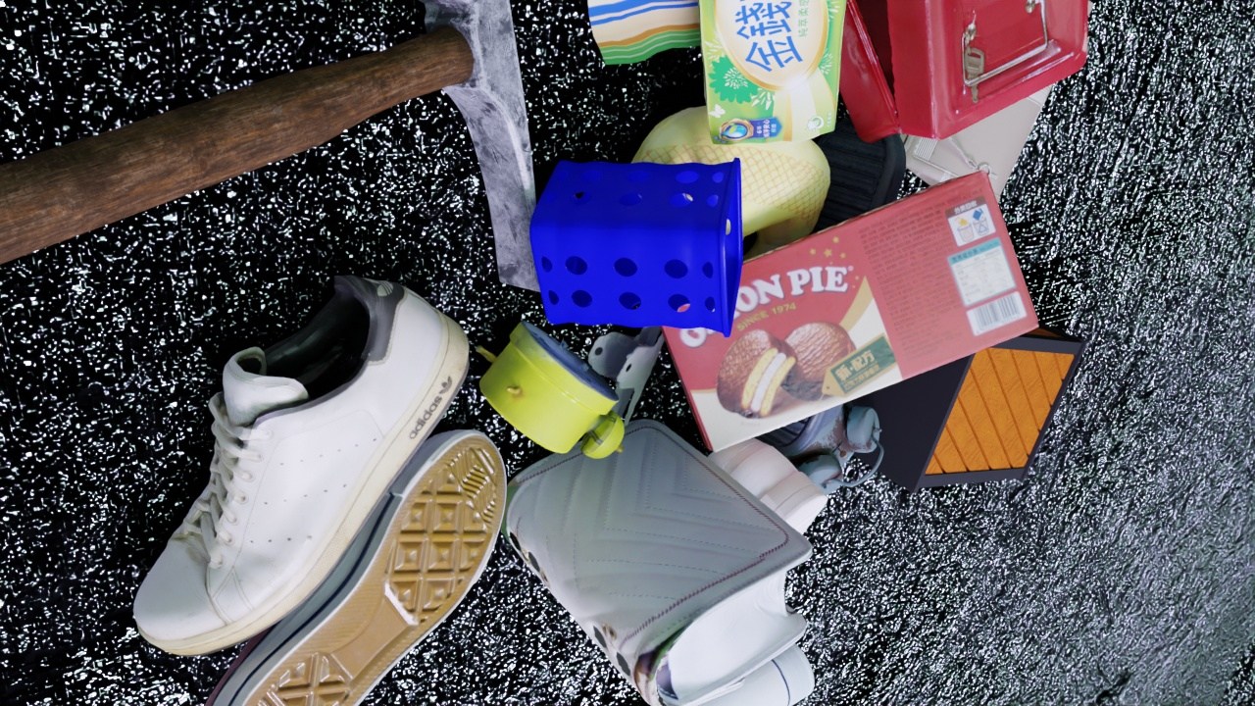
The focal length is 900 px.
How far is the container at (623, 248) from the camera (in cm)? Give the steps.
Edges: (530, 248), (743, 248)
True size across the line of sight: about 12.9 cm
Size in pixels = 743 - 530 = 213 px
Distance = focal length * true size / size in pixels = 900 * 12.9 / 213 = 54.5 cm
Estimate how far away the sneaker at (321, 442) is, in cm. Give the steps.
Edges: (407, 288), (151, 643)
True size across the line of sight: about 23.9 cm
Size in pixels = sqrt((407 - 151)^2 + (643 - 288)^2) = 438 px
Distance = focal length * true size / size in pixels = 900 * 23.9 / 438 = 49.1 cm
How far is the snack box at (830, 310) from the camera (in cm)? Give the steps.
Edges: (679, 377), (1011, 248)
True size across the line of sight: about 24.5 cm
Size in pixels = sqrt((1011 - 679)^2 + (377 - 248)^2) = 356 px
Distance = focal length * true size / size in pixels = 900 * 24.5 / 356 = 61.9 cm
